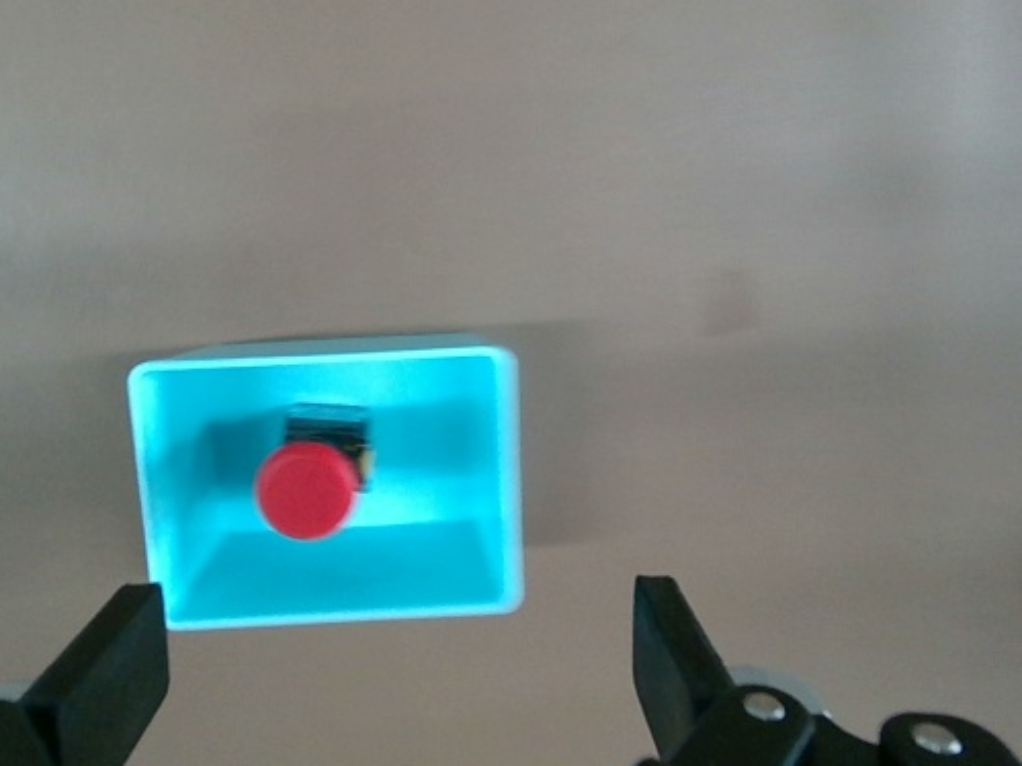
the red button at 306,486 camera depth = 31 centimeters
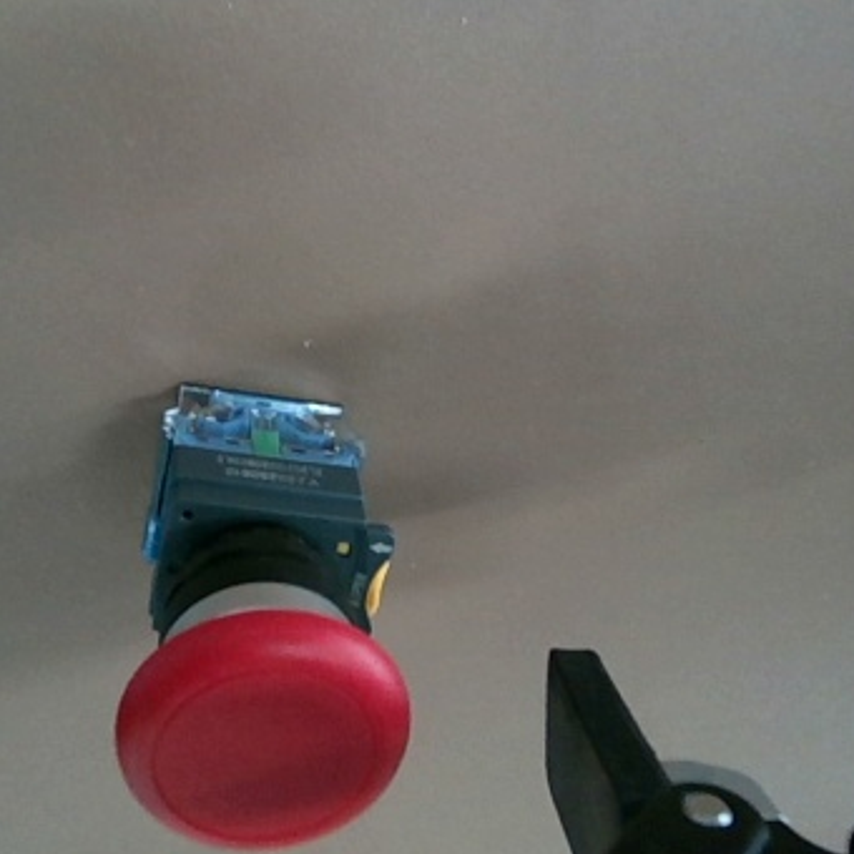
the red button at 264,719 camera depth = 13 centimeters
